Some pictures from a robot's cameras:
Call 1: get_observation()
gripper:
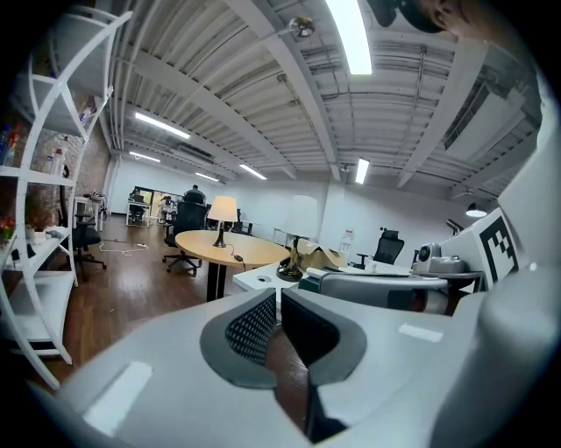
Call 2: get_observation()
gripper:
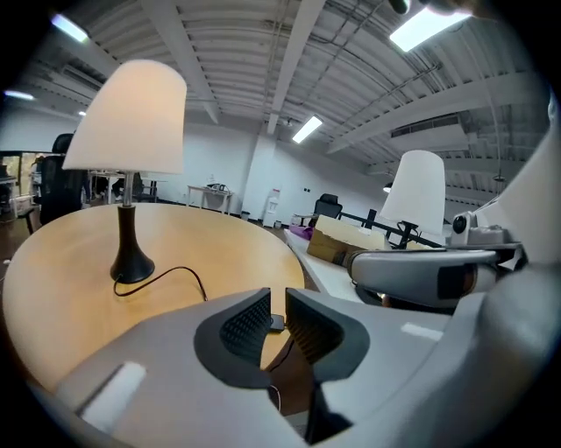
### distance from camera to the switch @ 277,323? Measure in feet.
Roughly 0.6 ft.

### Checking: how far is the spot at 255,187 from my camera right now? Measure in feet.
I'd say 12.3 ft.

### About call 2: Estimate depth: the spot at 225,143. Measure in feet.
The spot at 225,143 sits about 10.9 ft away.

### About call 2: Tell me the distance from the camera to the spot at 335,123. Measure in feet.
Roughly 8.5 ft from the viewpoint.

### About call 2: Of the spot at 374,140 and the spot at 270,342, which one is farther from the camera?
The spot at 374,140.

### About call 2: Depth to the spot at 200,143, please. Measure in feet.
I'd say 10.4 ft.

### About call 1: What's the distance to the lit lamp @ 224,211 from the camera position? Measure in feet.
About 2.7 ft.

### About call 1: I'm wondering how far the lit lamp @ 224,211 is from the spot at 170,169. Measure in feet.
18.5 ft or so.

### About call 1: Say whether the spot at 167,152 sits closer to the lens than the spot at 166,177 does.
yes

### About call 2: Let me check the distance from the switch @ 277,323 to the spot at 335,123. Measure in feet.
Roughly 12.2 ft in a straight line.

